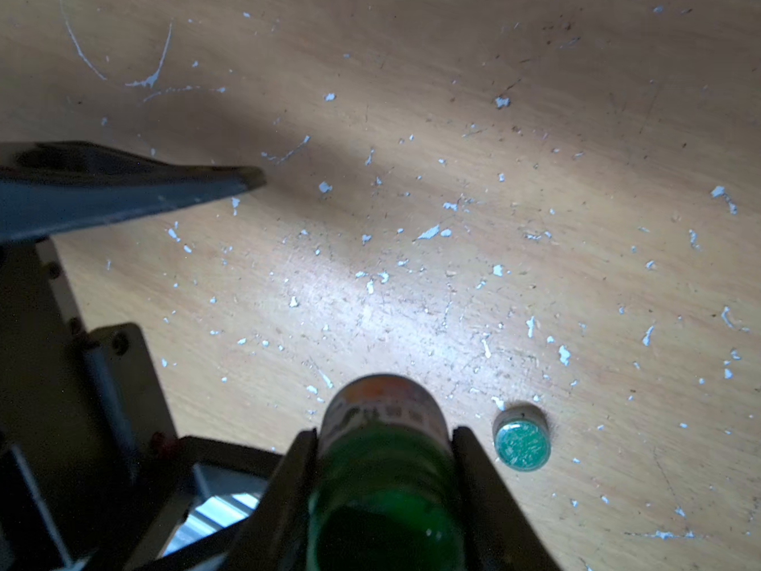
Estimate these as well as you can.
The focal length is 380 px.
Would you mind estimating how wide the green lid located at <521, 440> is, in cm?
Width-wise, the green lid located at <521, 440> comes in at 3.2 cm.
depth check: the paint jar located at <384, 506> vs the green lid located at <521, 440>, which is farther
When the paint jar located at <384, 506> and the green lid located at <521, 440> are compared by camera distance, the farther is the green lid.
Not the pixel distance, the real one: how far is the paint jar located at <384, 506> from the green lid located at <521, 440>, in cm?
A straight line from the paint jar located at <384, 506> to the green lid located at <521, 440> would be 19.7 cm long.
